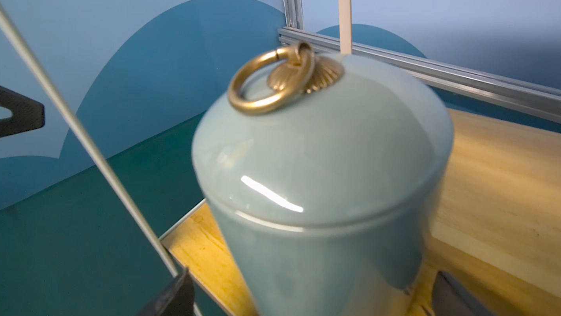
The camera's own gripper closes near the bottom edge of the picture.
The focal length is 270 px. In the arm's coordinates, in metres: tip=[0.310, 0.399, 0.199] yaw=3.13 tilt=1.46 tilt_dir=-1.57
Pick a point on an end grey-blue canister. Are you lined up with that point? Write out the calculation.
End grey-blue canister: at (321, 146)
Going straight down, the gripper lands at: (305, 291)
Error right in the image ≈ 0.009 m
Error up in the image ≈ 0.001 m
Image right, in the arm's axes = (cos(yaw), sin(yaw)) = (cos(3.13), sin(3.13)) = (-1.000, 0.012)
Image up, in the arm's axes = (-sin(yaw), cos(yaw)) = (-0.012, -1.000)
Move = error right × image right + error up × image up = 0.009 × (-1.000, 0.012) + 0.001 × (-0.012, -1.000) = (-0.009, -0.001) m
Target = tip + move = (0.310, 0.399) + (-0.009, -0.001) = (0.301, 0.398) m
Distance to move = √((-0.009)² + (-0.001)²) = 0.009 m
Lined up (within 0.02 m)? 0.009 < 0.02, so yes
